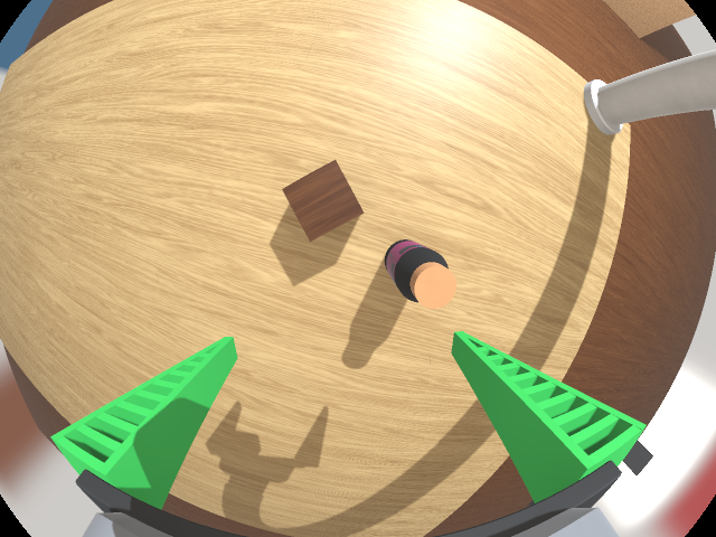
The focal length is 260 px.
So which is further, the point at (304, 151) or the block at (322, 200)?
point at (304, 151)
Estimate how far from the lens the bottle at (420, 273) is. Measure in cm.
16.9
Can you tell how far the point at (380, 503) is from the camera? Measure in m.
0.371
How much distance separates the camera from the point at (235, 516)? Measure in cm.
39.3
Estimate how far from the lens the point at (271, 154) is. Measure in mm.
245
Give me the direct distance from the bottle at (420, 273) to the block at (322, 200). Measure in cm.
9.9
